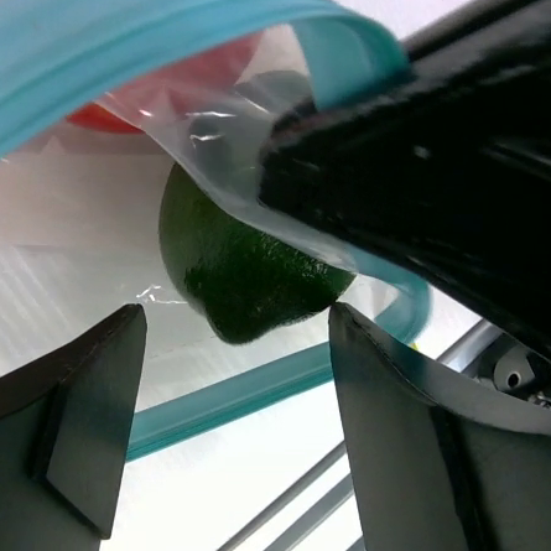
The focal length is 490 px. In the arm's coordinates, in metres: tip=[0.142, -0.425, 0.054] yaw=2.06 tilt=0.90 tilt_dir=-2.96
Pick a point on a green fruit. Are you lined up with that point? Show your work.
Green fruit: pixel (248, 281)
Where the gripper would land if it went straight down: (234, 316)
Offset right in the image: about -0.007 m (measured parallel to the ground, though from here the point appears right of the landing spot)
Offset up in the image: about 0.013 m
Image right, in the arm's axes = (cos(yaw), sin(yaw)) = (cos(2.06), sin(2.06)) = (-0.470, 0.883)
Image up, in the arm's axes = (-sin(yaw), cos(yaw)) = (-0.883, -0.470)
Move = offset right * image right + offset up * image up = -0.007 * (-0.470, 0.883) + 0.013 * (-0.883, -0.470) = (-0.008, -0.012) m
Goal = tip + move = (0.142, -0.425) + (-0.008, -0.012) = (0.134, -0.437) m
Distance to move = sqrt((-0.008)^2 + (-0.012)^2) = 0.014 m
Lined up (within 0.02 m)? 0.014 < 0.02, so yes
